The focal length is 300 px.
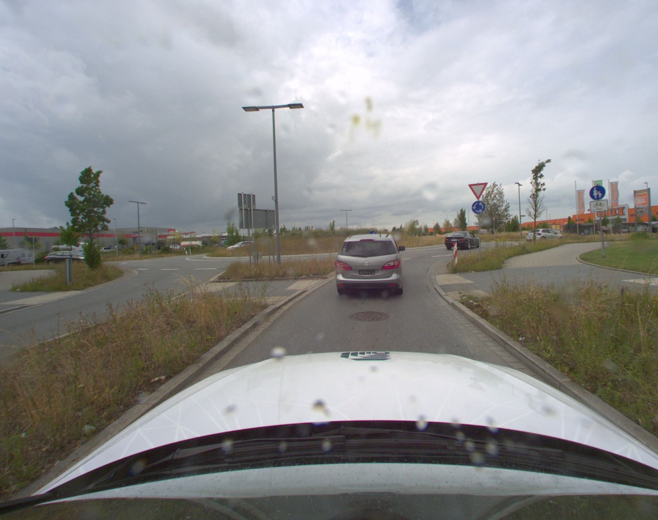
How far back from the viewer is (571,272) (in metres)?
8.68

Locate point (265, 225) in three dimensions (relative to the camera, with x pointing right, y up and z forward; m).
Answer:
(-2.88, 1.63, 14.50)

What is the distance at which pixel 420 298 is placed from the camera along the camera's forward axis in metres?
7.08

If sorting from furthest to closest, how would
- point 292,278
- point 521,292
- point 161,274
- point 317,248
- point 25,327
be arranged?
point 317,248 > point 161,274 > point 292,278 > point 25,327 > point 521,292

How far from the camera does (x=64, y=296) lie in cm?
1138

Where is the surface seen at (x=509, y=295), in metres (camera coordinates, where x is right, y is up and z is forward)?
(3.45, -0.66, 5.45)

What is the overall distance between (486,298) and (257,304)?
15.4ft

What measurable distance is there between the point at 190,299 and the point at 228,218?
63847 mm

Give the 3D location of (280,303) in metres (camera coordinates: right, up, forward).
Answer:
(-1.08, -0.97, 7.18)

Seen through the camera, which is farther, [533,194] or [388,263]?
[533,194]

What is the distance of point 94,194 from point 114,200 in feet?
3.46

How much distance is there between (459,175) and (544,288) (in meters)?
8.11

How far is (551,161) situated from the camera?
18.9 m

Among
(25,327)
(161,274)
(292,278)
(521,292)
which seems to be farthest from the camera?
(161,274)

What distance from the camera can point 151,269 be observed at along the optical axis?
20065mm

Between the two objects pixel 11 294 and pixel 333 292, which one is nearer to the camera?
pixel 333 292

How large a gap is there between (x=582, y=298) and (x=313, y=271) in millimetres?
8784

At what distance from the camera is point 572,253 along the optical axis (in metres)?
13.7

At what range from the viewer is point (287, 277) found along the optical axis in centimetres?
1143

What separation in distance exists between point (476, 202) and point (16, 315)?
50.8 feet

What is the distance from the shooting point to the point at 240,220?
13.6m

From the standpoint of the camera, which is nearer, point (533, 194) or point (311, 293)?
point (311, 293)

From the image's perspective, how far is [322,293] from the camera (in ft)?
27.6
